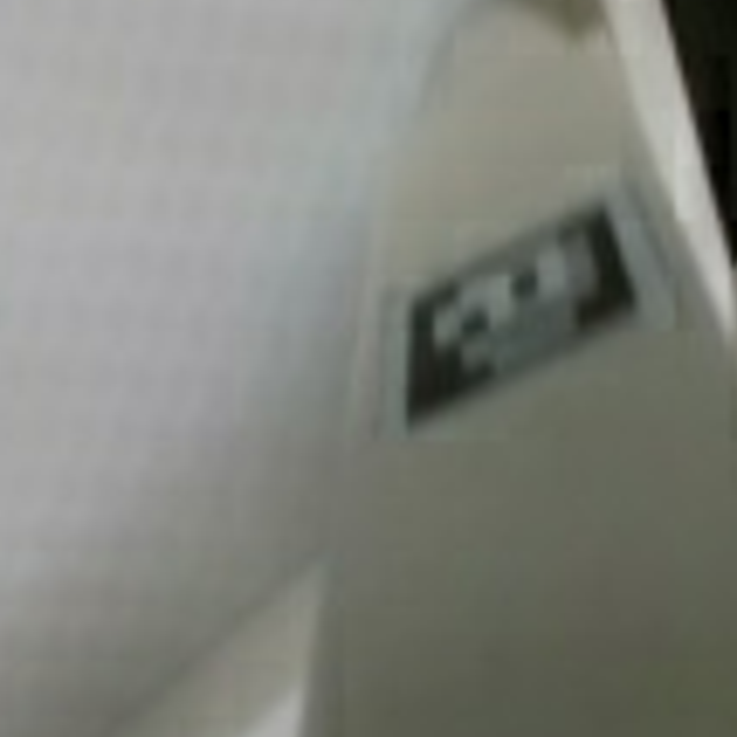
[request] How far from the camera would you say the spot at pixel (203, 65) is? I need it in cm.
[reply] about 18 centimetres
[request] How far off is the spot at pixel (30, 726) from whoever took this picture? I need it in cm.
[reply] about 20 centimetres
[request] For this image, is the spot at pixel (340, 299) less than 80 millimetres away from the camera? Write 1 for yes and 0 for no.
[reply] 0
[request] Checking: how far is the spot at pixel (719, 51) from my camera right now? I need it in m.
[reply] about 0.17 metres
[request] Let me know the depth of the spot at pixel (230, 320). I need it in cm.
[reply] about 19 centimetres
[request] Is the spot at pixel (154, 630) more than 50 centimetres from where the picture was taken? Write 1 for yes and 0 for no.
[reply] 0
